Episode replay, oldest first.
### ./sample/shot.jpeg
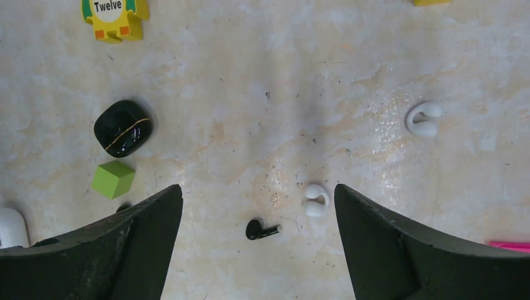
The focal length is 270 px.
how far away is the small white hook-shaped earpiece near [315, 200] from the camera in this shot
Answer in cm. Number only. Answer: 24.2
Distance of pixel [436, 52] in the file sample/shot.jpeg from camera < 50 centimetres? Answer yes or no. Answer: Yes.
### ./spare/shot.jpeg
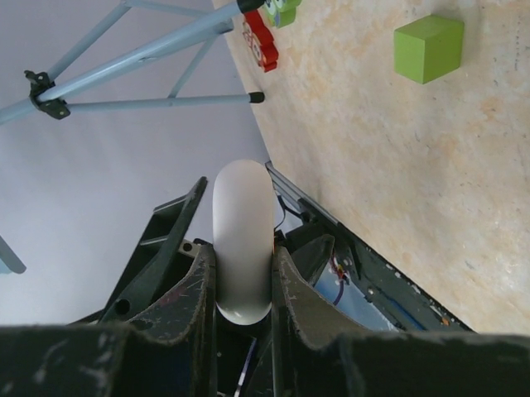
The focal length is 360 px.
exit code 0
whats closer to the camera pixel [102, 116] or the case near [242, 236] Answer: case near [242, 236]
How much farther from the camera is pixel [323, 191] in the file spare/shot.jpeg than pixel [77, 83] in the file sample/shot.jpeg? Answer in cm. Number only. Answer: 26.8
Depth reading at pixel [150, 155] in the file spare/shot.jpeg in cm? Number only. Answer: 77.0
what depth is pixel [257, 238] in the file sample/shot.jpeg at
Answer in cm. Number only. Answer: 26.1
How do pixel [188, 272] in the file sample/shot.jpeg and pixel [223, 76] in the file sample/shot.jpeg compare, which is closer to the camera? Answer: pixel [223, 76] in the file sample/shot.jpeg
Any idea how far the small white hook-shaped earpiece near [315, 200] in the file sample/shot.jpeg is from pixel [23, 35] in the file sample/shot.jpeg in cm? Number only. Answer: 33.3
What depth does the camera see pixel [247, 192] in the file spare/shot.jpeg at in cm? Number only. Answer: 13.5
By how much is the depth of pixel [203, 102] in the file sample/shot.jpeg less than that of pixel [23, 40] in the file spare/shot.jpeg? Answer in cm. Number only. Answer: 39.0
